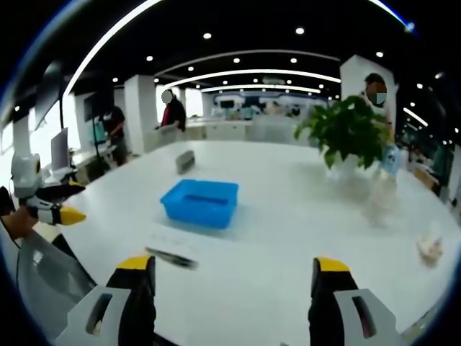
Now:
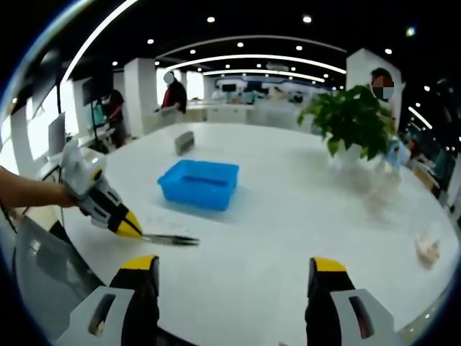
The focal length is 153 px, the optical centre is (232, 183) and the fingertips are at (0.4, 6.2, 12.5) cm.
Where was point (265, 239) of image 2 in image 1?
[265, 253]
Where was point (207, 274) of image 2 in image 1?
[209, 288]
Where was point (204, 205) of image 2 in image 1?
[205, 223]
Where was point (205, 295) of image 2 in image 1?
[208, 306]
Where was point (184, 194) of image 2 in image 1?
[186, 212]
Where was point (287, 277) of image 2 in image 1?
[287, 285]
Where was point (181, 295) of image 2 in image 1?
[183, 303]
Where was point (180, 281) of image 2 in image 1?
[182, 293]
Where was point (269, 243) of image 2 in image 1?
[269, 256]
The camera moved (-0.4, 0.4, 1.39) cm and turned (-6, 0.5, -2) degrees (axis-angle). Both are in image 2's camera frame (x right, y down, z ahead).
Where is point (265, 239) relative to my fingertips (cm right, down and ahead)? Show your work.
Same point in image 1: (265, 253)
Lens distortion: small
Corrected for the turn = (265, 253) rotated by (6, -0.5, 2) degrees = (260, 235)
Disparity in x = 260 - 265 = -5 px, too small to triangulate
Depth by eye ≈ 26.0 cm
Right of the camera ≈ 5.9 cm
Down from the camera ≈ 10.2 cm
From the fingertips = (right, down, depth) - fingertips = (5.9, 10.2, 26.0) - (0.4, 6.2, 12.5) = (5.5, 4.0, 13.5) cm
Would closing now pinch that exact spot? no
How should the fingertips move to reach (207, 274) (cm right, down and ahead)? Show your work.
Same point in image 1: (209, 288)
Lens distortion: too large to triangulate
Depth by eye ≈ 20.2 cm
Right of the camera ≈ -3.9 cm
Down from the camera ≈ 14.0 cm
From the fingertips = (right, down, depth) - fingertips = (-3.9, 14.0, 20.2) - (0.4, 6.2, 12.5) = (-4.3, 7.8, 7.7) cm
Would closing now pinch that exact spot? no
